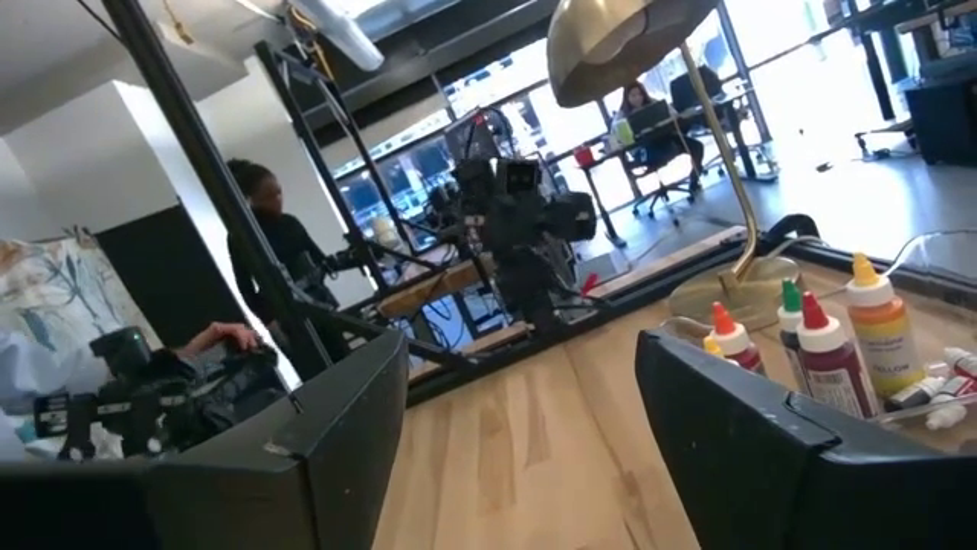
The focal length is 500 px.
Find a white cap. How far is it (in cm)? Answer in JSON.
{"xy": [826, 338], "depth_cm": 34.0}
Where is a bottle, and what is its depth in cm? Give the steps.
Pixel: (877, 307)
Endpoints: (859, 254), (901, 387)
Apparent size = √((901 - 859)² + (387 - 254)²) = 139 px
True size ≈ 10.6 cm
Depth = focal length × true size / apparent size = 500 × 10.6 / 139 = 38.1 cm
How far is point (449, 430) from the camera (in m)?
0.660
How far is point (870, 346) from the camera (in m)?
0.378
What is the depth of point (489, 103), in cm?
420.6
